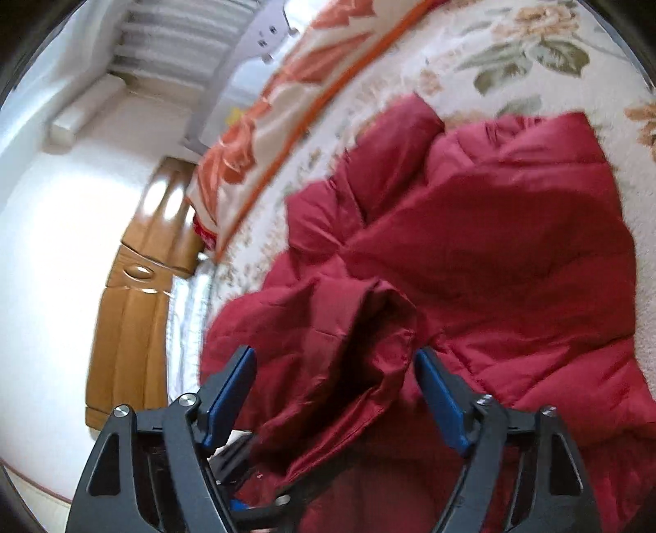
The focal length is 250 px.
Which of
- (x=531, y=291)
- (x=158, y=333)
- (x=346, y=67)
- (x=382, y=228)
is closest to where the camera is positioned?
(x=531, y=291)

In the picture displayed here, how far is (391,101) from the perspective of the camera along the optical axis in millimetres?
310

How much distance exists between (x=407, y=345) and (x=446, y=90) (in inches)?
12.15

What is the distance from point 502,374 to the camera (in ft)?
0.32

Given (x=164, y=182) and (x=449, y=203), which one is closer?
(x=449, y=203)

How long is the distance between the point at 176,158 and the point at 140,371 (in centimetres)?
135.6

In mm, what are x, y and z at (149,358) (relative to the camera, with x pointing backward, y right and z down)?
(-914, -862, 357)

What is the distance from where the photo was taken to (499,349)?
0.11 meters

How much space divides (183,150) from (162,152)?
0.501ft

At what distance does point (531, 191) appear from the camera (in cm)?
8.7

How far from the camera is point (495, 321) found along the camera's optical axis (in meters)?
0.11

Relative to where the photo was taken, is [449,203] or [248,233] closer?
[449,203]

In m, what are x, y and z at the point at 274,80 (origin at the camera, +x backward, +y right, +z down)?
(-0.630, -0.198, -0.676)

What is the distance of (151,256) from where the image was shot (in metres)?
1.08

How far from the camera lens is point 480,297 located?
123 millimetres

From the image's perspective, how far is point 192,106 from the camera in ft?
4.83

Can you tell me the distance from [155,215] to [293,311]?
1.49 meters

